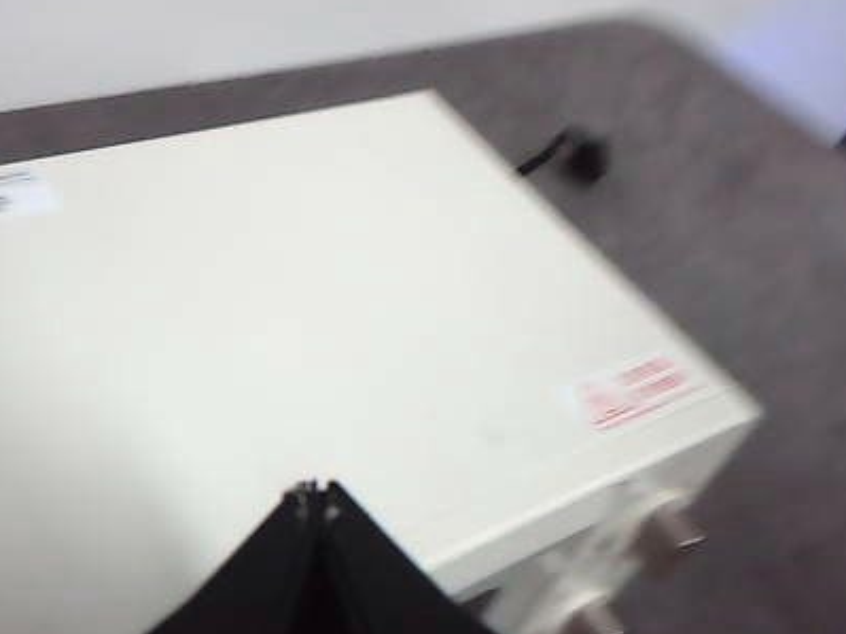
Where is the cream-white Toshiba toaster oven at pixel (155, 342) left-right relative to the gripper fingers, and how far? Left by 2.1 inches
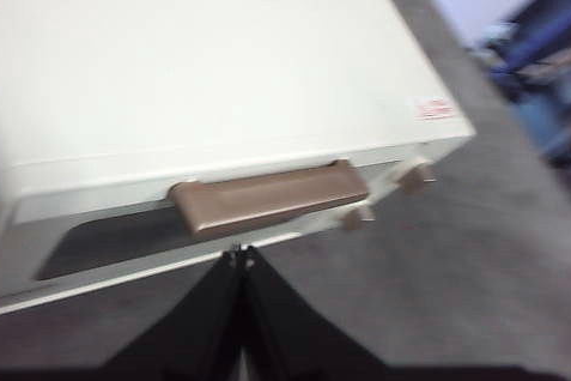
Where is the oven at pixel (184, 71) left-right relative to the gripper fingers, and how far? Left by 1.3 inches
